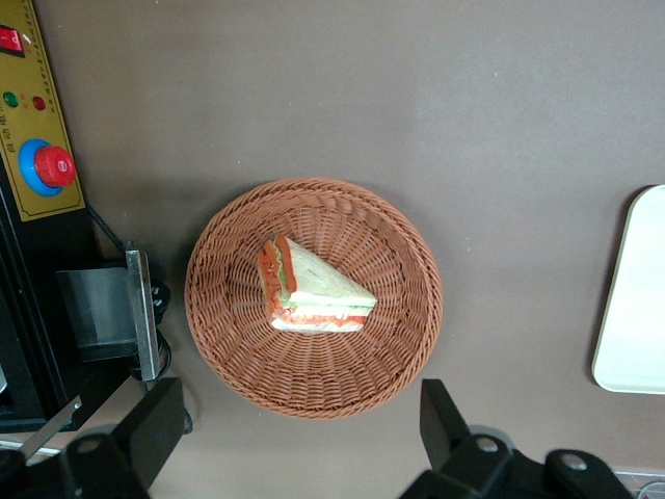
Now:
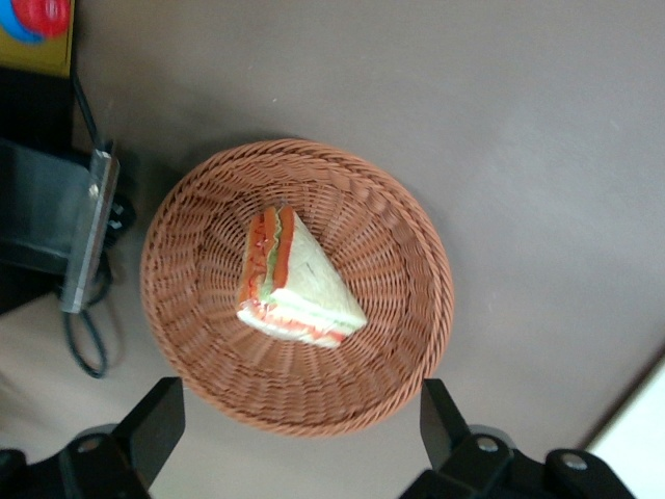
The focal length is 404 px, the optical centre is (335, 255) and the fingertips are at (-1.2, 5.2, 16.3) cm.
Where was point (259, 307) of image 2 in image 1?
[285, 313]
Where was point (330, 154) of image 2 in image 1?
[294, 184]
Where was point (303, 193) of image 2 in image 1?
[288, 221]
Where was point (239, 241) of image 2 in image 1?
[254, 277]
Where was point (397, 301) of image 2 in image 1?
[393, 274]
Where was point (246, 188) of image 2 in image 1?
[244, 235]
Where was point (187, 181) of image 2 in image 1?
[199, 246]
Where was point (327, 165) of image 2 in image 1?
[295, 193]
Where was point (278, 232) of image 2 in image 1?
[279, 256]
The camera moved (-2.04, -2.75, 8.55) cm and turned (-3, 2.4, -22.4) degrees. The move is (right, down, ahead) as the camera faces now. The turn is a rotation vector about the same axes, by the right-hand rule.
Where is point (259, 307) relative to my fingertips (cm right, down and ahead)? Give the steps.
Match in image 1: (285, 313)
Lens distortion: small
Without the rotation = (285, 313) rotated by (3, -2.4, 22.4) degrees = (254, 266)
Disparity in y = 266 - 307 = -41 px
Pixels from centre = 266 - 255 = 11 px
Depth = (focal length × move down - pixels from centre × move ahead) / disparity = (404 × (-2.75) - 11 × 8.55) / (-41) = (-1111 - 94.05) / (-41) = -1205.05 / (-41) = 29.4 cm
Right of the camera = (x - centre x) × depth / focal length = (259 - 335) × 29.4 / 404 = -5.5 cm
Down from the camera = (y - centre y) × depth / focal length = (307 - 255) × 29.4 / 404 = 3.8 cm
Offset = (right, down, depth) - fingertips = (-5.5, 3.8, 29.4) - (-1.2, 5.2, 16.3) = (-4.3, -1.4, 13.1) cm
Would the fingertips close on that exact spot? no
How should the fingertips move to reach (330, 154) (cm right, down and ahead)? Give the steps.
Match in image 1: (294, 184)
Lens distortion: small
Without the rotation = (294, 184) rotated by (3, -2.4, 22.4) degrees = (311, 148)
Disparity in x = 311 - 330 = -19 px
Pixels from centre = 311 - 335 = -24 px
Depth = (focal length × move right - pixels from centre × move ahead) / disparity = (404 × (-2.04) - (-24) × 8.55) / (-19) = (-824.16 - (-205.2)) / (-19) = -618.96 / (-19) = 32.6 cm
Right of the camera = (x - centre x) × depth / focal length = (330 - 335) × 32.6 / 404 = -0.4 cm
Down from the camera = (y - centre y) × depth / focal length = (154 - 255) × 32.6 / 404 = -8.2 cm
Offset = (right, down, depth) - fingertips = (-0.4, -8.2, 32.6) - (-1.2, 5.2, 16.3) = (0.8, -13.4, 16.3) cm
Would the fingertips close on that exact spot? no
